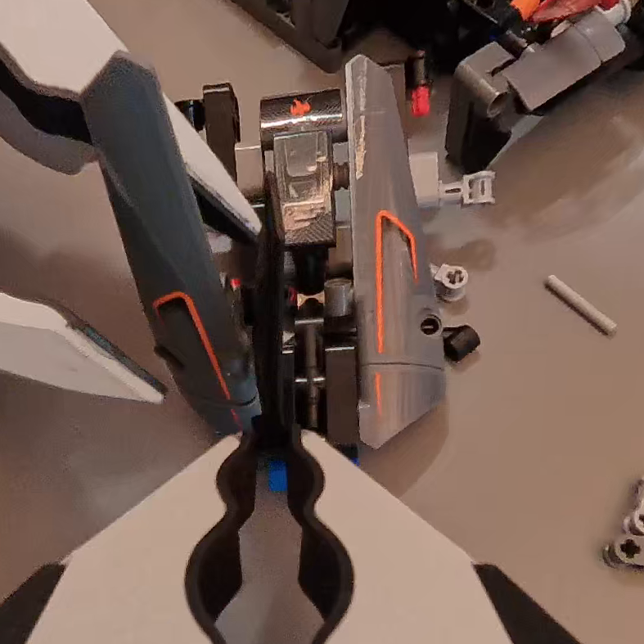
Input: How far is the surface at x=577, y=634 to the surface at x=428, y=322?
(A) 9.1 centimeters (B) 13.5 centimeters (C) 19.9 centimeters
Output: A
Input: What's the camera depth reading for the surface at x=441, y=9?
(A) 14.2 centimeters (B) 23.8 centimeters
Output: B
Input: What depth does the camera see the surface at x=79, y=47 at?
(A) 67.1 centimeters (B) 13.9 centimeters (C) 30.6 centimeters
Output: B
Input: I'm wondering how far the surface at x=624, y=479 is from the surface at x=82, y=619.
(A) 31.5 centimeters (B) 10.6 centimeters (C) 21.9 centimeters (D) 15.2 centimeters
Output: D
